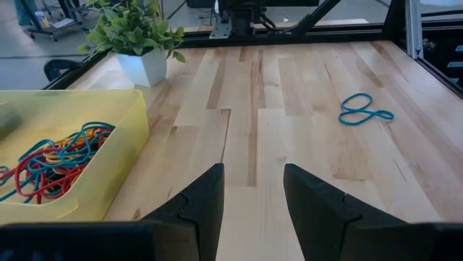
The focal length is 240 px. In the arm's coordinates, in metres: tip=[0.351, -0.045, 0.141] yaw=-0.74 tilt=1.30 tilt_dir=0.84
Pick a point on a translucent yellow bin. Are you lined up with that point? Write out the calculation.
Translucent yellow bin: at (47, 114)
Where the gripper would land, going straight down: below the image
Gap right in the image ≈ -0.309 m
Gap up in the image ≈ 0.236 m
Image right, in the arm's axes = (cos(yaw), sin(yaw)) = (cos(-0.74), sin(-0.74)) = (0.738, -0.674)
Image up, in the arm's axes = (-sin(yaw), cos(yaw)) = (0.674, 0.738)
Move = gap right * image right + gap up * image up = -0.309 * (0.738, -0.674) + 0.236 * (0.674, 0.738) = (-0.069, 0.382) m
Target = tip + move = (0.351, -0.045) + (-0.069, 0.382) = (0.282, 0.337) m
Distance to move = sqrt((-0.069)^2 + 0.382^2) = 0.388 m
Lined up (within 0.02 m)? 0.388 >= 0.02, so no
